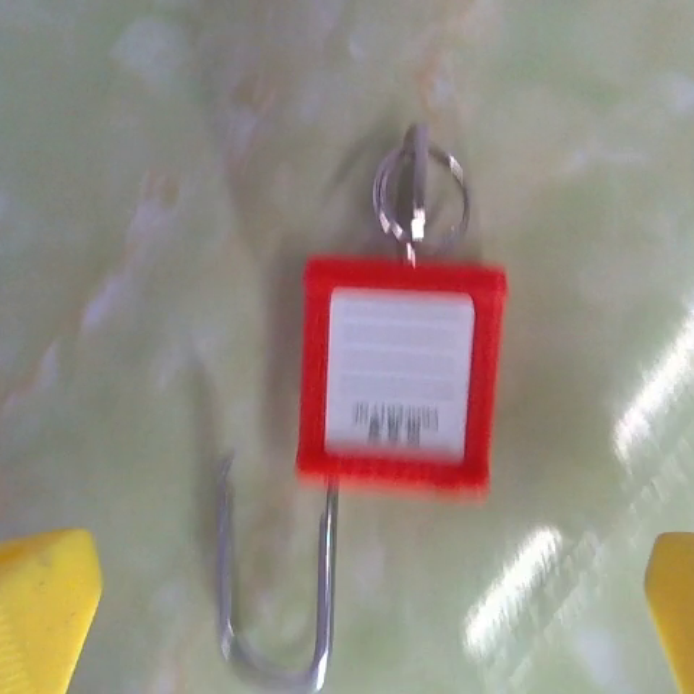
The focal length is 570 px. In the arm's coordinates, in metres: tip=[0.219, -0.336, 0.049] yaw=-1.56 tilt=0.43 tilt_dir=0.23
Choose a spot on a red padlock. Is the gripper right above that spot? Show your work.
Red padlock: at (401, 373)
Spot straight below the gripper: (380, 489)
Error right in the picture ~ 0.003 m
Error up in the picture ~ 0.024 m
Picture right, in the arm's axes = (cos(yaw), sin(yaw)) = (cos(-1.56), sin(-1.56)) = (0.011, -1.000)
Picture up, in the arm's axes = (-sin(yaw), cos(yaw)) = (1.000, 0.011)
Move = error right * picture right + error up * picture up = 0.003 * (0.011, -1.000) + 0.024 * (1.000, 0.011) = (0.024, -0.003) m
Target = tip + move = (0.219, -0.336) + (0.024, -0.003) = (0.243, -0.339) m
Length of the move = sqrt(0.024**2 + (-0.003)**2) = 0.024 m
Lined up (within 0.02 m)? 0.024 >= 0.02, so no
